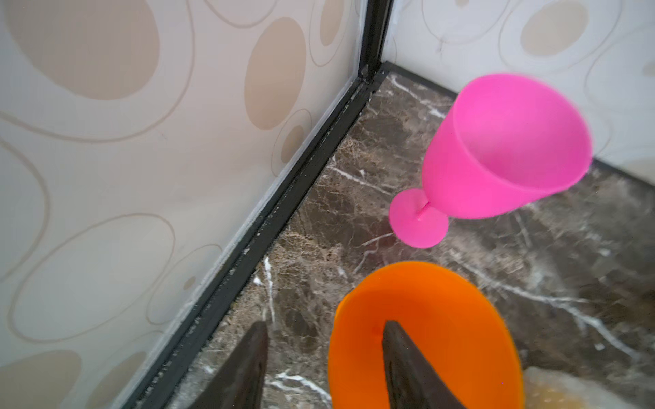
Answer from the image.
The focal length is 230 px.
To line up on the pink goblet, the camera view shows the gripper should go up.
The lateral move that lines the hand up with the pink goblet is 0.145 m to the right.
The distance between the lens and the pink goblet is 0.181 m.
